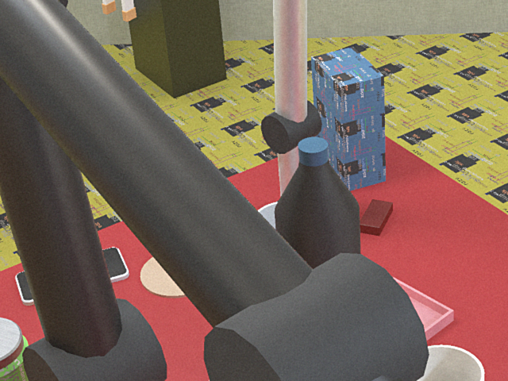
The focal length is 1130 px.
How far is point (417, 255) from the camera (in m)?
1.467
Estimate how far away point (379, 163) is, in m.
1.595
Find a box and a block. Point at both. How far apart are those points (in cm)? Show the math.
Box: at (351, 115), depth: about 153.4 cm
Block: at (375, 217), depth: about 151.9 cm
Gap in the image plane: about 14.1 cm
Depth gap = 153.4 - 151.9 = 1.5 cm
Total distance = sqrt(gap in the image plane^2 + depth gap^2) = sqrt(14.1^2 + 1.5^2) = 14.2 cm
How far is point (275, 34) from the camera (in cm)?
136.0
